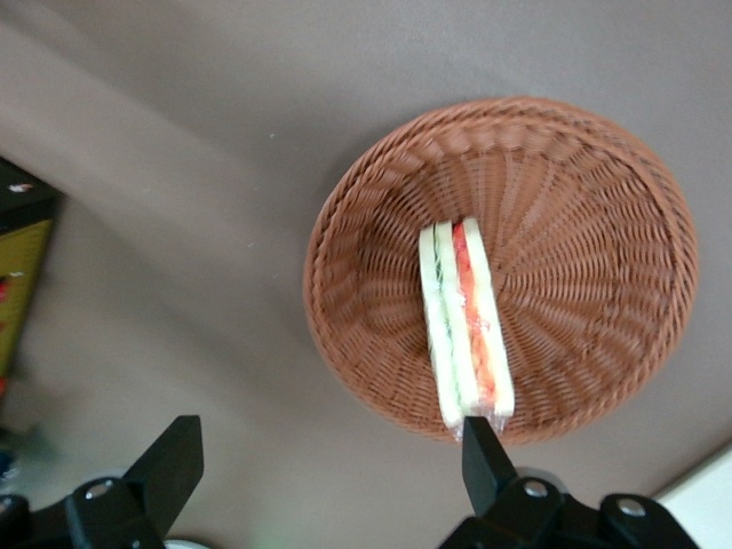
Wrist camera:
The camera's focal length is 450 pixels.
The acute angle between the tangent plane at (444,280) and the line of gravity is 44°.
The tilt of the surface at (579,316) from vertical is 89°.
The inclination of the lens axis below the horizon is 67°.
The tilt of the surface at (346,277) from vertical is 35°.
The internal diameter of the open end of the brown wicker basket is 27.3 cm.
